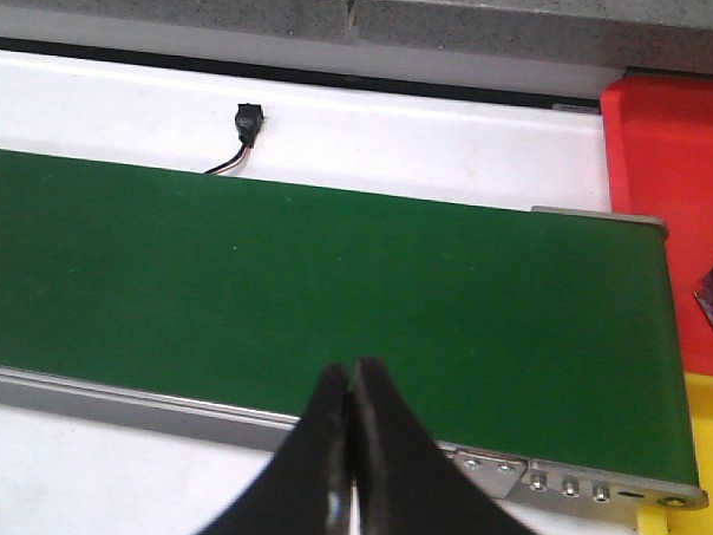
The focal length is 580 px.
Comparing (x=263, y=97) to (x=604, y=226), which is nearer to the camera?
(x=604, y=226)

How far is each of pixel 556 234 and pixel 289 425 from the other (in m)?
0.187

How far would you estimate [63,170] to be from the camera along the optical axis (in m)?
0.384

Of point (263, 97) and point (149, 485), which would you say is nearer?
point (149, 485)

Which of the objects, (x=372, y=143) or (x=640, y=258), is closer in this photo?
(x=640, y=258)

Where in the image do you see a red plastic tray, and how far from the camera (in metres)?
(671, 157), 0.466 metres

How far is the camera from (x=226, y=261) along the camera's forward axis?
1.124ft

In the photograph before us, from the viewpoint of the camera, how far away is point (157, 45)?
538 mm

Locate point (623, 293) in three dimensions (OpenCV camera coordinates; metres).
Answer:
(0.146, 0.014, 0.323)

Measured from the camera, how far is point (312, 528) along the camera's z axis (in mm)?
63

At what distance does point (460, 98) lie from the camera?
51.5 cm

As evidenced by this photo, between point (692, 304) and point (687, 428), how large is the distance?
14.0 cm

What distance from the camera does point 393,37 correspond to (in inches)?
18.27

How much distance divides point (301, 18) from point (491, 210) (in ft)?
0.771

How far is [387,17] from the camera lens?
450 mm

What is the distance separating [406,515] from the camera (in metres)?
0.065

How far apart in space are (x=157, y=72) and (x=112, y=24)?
5.5 centimetres

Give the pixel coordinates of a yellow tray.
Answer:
(702, 451)

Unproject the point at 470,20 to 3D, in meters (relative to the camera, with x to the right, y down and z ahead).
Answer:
(0.086, -0.187, 0.439)
